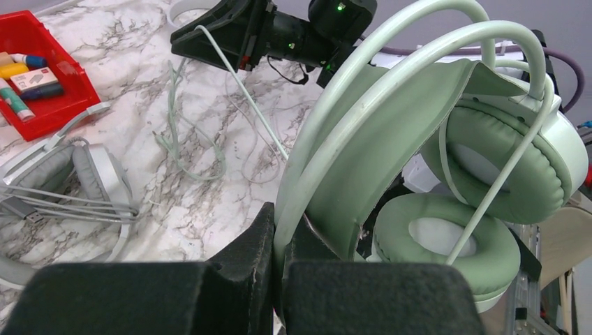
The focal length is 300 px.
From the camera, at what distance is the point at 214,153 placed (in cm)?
60.4

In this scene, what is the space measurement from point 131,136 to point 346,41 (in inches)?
16.24

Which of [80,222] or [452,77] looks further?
[80,222]

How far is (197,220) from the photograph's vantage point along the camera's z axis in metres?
0.54

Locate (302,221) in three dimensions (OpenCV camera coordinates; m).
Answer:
(0.001, 0.019, 0.115)

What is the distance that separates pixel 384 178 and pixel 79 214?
46.2cm

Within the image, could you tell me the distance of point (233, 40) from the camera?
0.37m

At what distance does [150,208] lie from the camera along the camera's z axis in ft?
1.68

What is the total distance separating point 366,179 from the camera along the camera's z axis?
106 mm

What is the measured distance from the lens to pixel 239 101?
2.237 ft

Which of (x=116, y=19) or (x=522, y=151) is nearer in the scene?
(x=522, y=151)

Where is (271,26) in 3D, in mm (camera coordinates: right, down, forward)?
(-34, -175, 365)

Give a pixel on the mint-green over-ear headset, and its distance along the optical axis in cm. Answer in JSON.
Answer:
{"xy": [378, 139], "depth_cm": 10.6}

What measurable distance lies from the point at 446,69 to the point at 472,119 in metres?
0.10

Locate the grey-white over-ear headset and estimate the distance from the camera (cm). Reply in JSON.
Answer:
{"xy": [98, 175], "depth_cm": 40.8}

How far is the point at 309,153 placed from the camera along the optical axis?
10.2 cm

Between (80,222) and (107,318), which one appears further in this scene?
(80,222)

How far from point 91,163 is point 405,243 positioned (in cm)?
41.4

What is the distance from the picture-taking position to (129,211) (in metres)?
0.44
